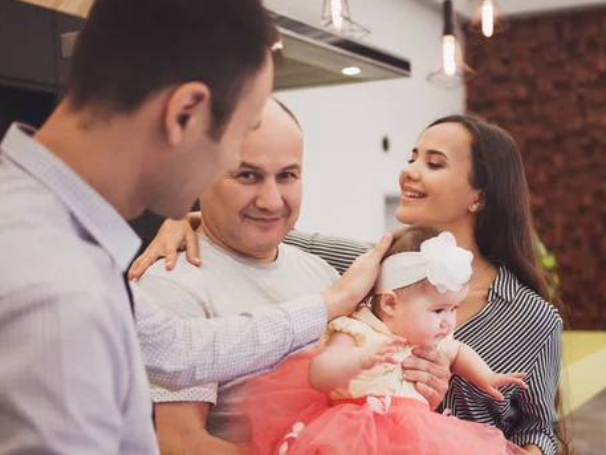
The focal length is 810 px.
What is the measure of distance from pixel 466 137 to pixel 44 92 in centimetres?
219

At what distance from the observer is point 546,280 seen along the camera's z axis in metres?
2.29

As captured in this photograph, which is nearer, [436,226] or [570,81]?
[436,226]

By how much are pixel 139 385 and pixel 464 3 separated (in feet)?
25.1

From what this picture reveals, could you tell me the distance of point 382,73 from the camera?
4101 mm

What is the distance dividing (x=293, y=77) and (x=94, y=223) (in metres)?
3.47

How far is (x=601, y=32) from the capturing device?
26.0 feet

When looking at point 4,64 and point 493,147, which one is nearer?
point 493,147

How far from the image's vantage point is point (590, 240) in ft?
26.0

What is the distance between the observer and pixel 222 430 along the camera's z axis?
1631 millimetres

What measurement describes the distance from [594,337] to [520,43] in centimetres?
365

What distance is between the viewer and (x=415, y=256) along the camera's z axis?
5.20 ft

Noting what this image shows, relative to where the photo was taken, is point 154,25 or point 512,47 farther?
point 512,47

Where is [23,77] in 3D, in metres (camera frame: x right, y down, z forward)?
(-1.20, -0.64, 3.44)

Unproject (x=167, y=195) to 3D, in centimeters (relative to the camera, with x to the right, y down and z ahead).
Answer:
(-16, -4, 95)

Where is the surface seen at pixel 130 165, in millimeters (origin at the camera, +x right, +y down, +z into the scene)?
(-192, -70, 901)

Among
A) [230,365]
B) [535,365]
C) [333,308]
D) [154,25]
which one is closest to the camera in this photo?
[154,25]

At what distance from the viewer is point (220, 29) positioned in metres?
0.90

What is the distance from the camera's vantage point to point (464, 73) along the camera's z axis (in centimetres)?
782

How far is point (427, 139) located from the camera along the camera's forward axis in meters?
2.18

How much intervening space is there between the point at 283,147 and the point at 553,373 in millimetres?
897

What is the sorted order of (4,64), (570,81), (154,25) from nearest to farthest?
1. (154,25)
2. (4,64)
3. (570,81)

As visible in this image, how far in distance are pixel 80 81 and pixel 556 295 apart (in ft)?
6.01
